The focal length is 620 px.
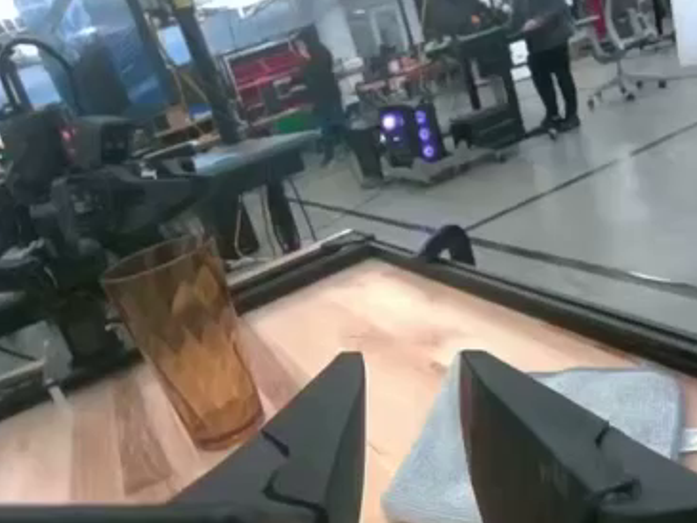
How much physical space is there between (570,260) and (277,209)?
164.6cm

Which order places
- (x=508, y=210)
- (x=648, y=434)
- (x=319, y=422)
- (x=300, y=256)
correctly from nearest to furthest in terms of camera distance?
(x=319, y=422) → (x=648, y=434) → (x=300, y=256) → (x=508, y=210)

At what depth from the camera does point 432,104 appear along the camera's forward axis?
15.736 ft

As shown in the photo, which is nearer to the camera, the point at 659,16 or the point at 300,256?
the point at 300,256

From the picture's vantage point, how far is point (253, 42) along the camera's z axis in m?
5.22

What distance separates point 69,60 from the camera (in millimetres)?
1230

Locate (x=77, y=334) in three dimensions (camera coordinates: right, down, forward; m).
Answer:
(-0.313, 0.085, 0.713)

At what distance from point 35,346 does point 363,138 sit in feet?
14.70

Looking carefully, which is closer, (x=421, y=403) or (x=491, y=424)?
(x=491, y=424)

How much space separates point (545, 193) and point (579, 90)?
2189mm

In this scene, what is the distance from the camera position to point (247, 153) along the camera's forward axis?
1232mm

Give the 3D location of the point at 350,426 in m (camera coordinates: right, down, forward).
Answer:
(0.000, 0.020, 0.076)

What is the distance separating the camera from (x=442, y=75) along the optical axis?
4.83m

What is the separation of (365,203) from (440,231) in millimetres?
4180

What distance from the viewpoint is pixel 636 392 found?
375mm

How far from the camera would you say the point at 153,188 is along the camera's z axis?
57.3cm

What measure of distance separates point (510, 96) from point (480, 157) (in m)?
0.52

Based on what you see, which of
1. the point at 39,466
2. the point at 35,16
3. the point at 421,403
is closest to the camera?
the point at 421,403

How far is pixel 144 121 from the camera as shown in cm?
106.5

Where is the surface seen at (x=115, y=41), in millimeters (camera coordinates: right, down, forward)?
(-387, -367, 1029)

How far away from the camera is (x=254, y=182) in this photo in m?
1.18

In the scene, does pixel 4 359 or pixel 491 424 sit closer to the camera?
pixel 491 424

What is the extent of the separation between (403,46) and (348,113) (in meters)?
0.71
